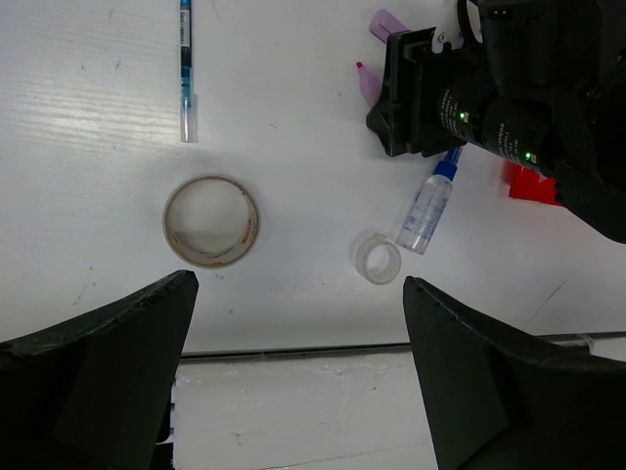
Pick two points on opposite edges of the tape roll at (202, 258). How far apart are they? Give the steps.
Real size ≈ 8.8 cm
Edge pixels: (211, 174), (211, 267)
Apparent size = 267 - 174 = 93 px
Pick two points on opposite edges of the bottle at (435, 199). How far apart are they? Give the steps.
Real size ≈ 3.2 cm
Edge pixels: (419, 192), (446, 204)
Apparent size = sqrt((446 - 419)^2 + (204 - 192)^2) = 30 px
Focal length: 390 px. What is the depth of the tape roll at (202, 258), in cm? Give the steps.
Depth = focal length * real size / apparent size = 390 * 8.8 / 93 = 36.9 cm
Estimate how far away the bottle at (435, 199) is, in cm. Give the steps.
Depth = focal length * real size / apparent size = 390 * 3.2 / 30 = 41.6 cm
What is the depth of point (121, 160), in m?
0.34
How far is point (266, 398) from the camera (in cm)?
43.5
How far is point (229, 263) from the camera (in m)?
0.35
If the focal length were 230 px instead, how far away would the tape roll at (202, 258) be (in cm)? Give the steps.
Depth = focal length * real size / apparent size = 230 * 8.8 / 93 = 21.8 cm
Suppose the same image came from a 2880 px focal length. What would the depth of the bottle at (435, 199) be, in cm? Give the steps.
Depth = focal length * real size / apparent size = 2880 * 3.2 / 30 = 307.2 cm
